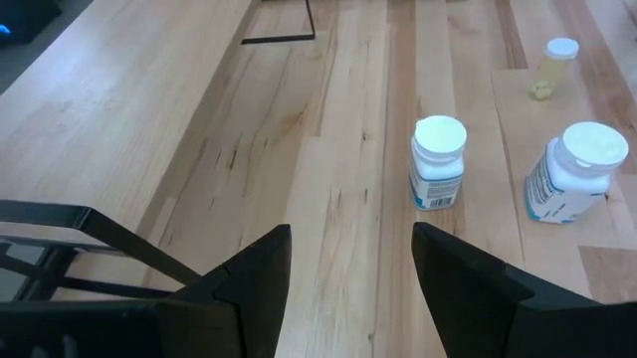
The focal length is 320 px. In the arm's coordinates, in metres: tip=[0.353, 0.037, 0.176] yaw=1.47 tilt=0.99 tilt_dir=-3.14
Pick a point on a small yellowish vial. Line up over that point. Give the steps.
Small yellowish vial: at (562, 48)
Spot straight below the gripper: (371, 340)
Offset right in the image ≈ 0.207 m
Offset up in the image ≈ 0.237 m
Image right, in the arm's axes = (cos(yaw), sin(yaw)) = (cos(1.47), sin(1.47)) = (0.101, 0.995)
Image up, in the arm's axes = (-sin(yaw), cos(yaw)) = (-0.995, 0.101)
Move = offset right * image right + offset up * image up = 0.207 * (0.101, 0.995) + 0.237 * (-0.995, 0.101) = (-0.215, 0.230) m
Goal = tip + move = (0.353, 0.037) + (-0.215, 0.230) = (0.138, 0.267) m
Distance to move = sqrt((-0.215)^2 + 0.230^2) = 0.315 m
Lined up before moving (within 0.02 m)? 0.315 >= 0.02, so no
